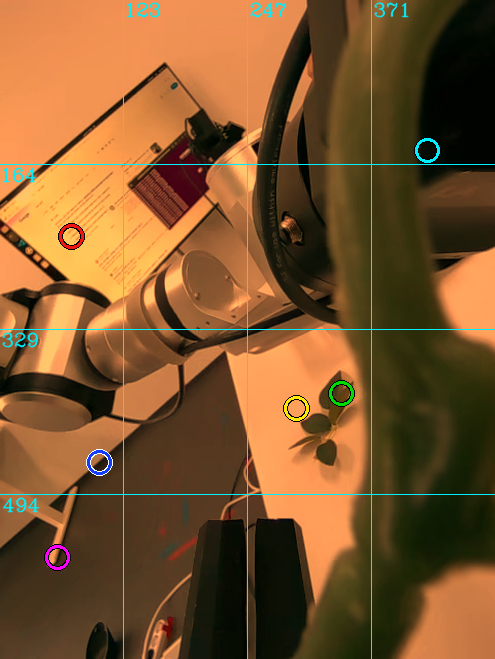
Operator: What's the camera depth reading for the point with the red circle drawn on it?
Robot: I'd estimate 1.8 meters.
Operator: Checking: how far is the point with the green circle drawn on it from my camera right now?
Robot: It's roughly 0.5 meters from the lens.
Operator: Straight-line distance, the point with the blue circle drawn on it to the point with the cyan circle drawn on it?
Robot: That's roughly 3.2 meters.
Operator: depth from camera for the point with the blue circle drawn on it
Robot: Maybe 2.9 meters.
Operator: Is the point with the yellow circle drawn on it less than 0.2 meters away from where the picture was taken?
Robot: no
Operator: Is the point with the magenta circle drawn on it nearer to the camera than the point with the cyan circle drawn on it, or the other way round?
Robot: The point with the cyan circle drawn on it, I think.
